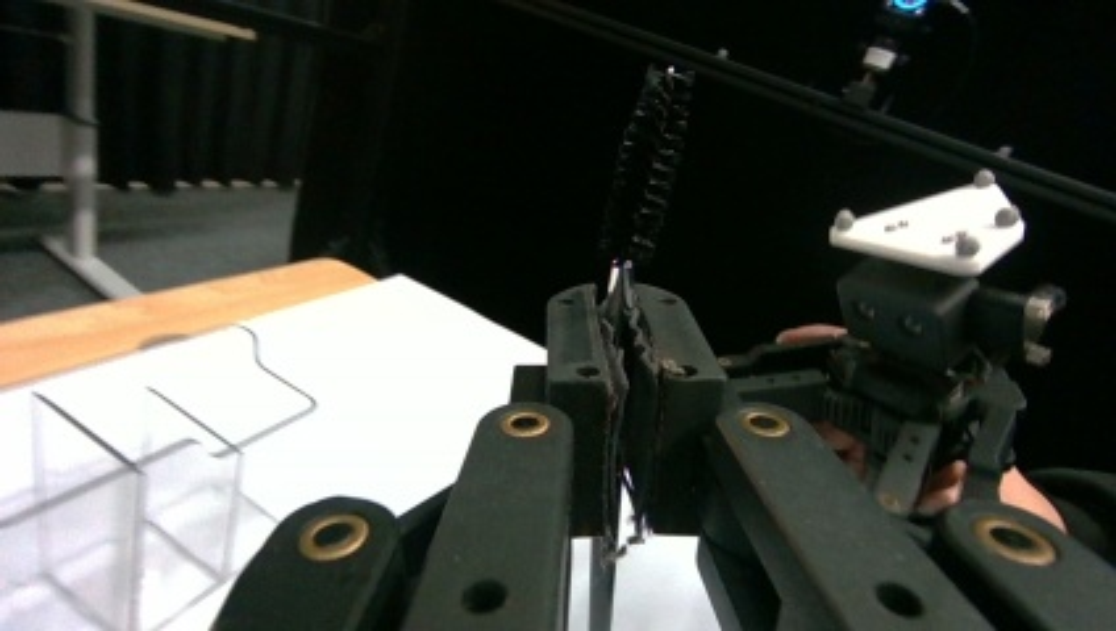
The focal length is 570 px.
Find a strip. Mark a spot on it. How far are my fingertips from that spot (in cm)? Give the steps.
Where the fingertips would meet: pixel (609, 326), depth: about 11.2 cm
Strip: pixel (646, 164), depth: about 10.1 cm
Forward = object depth - fingertip depth = 10.1 - 11.2 = -1.1 cm
Right of the fingertips: about 0.6 cm
Down from the fingertips: about -2.9 cm
Total distance = sqrt(forward^2 + right^2 + down^2) = sqrt((-1.1)^2 + 0.6^2 + (-2.9)^2) = 3.2 cm
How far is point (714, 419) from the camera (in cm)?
7.6
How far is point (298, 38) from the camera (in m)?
1.16
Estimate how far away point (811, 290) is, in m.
1.11
